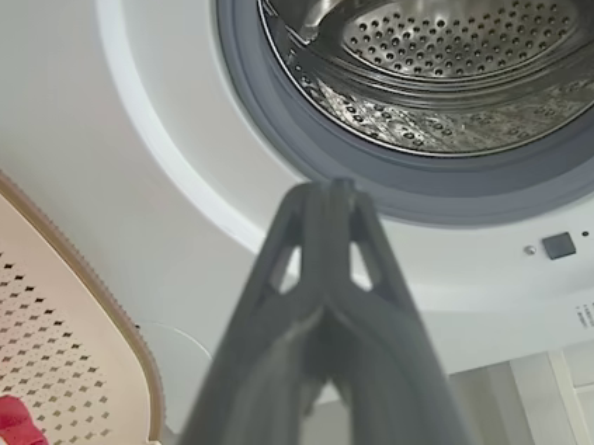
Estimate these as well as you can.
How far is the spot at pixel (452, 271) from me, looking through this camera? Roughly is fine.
586 millimetres
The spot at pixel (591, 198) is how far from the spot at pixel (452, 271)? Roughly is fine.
130 millimetres
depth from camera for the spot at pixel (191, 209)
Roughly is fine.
573 millimetres
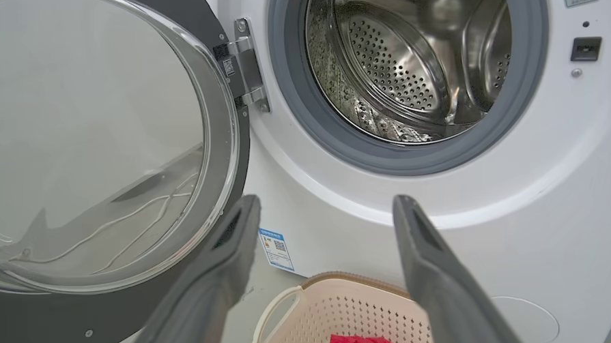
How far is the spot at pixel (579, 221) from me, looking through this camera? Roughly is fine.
362 millimetres
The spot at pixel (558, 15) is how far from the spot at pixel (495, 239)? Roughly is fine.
269 millimetres
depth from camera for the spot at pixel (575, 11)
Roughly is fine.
293 millimetres
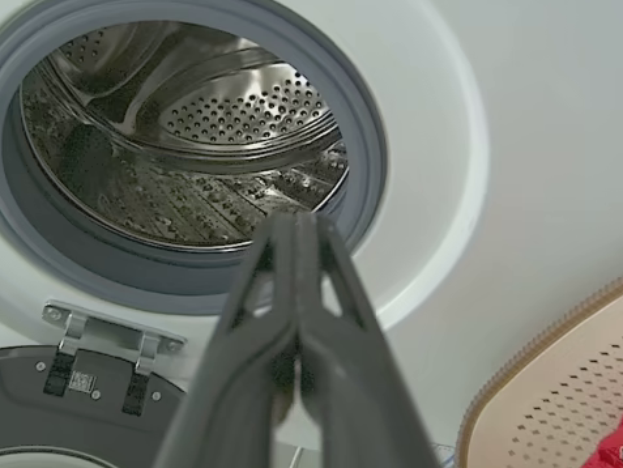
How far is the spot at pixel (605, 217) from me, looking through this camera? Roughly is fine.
543 millimetres
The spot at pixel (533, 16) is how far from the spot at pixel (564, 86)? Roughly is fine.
64 millimetres
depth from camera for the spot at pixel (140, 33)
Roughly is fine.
824 millimetres
